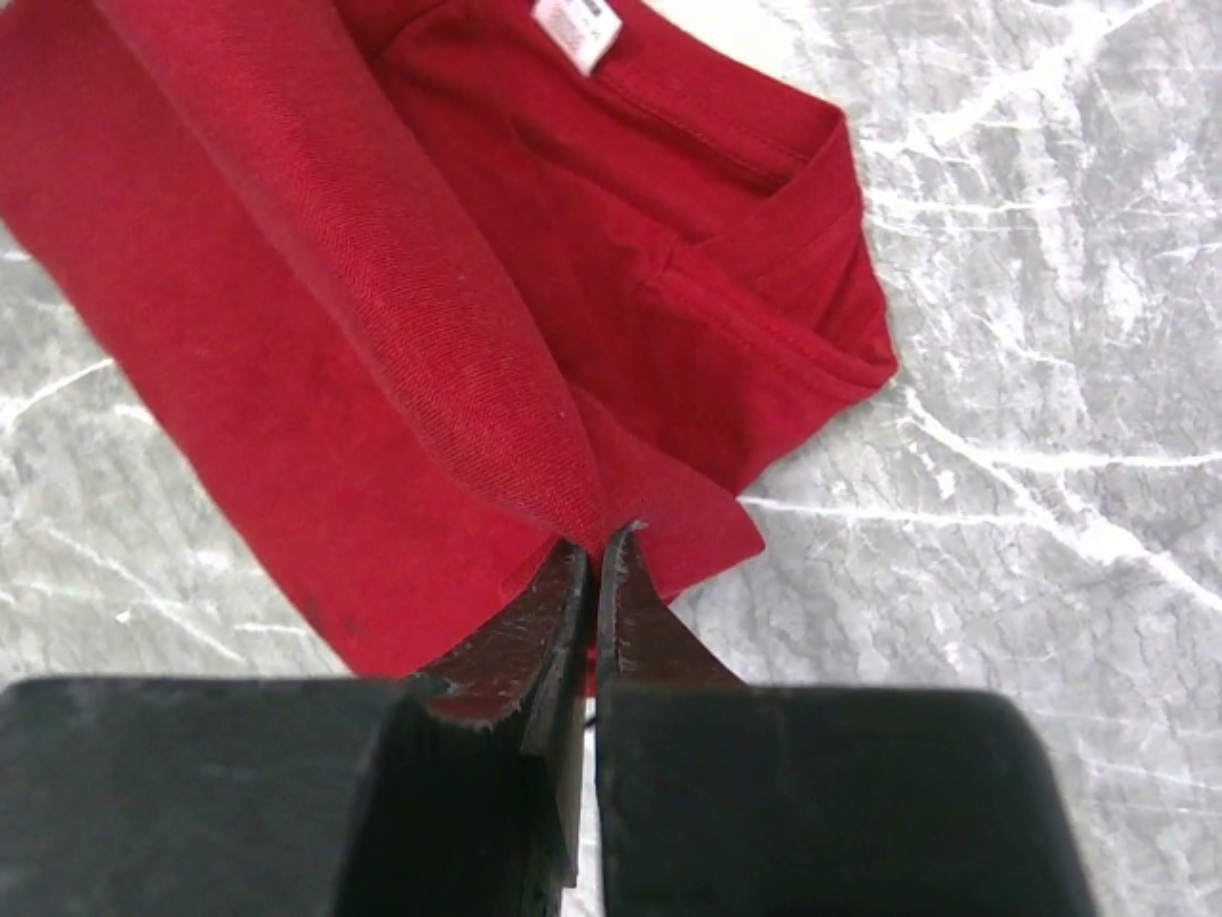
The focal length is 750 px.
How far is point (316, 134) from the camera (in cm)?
13.6
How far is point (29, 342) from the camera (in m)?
0.28
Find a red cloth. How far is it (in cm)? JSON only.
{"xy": [455, 300], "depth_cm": 13.2}
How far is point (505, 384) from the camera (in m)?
0.13
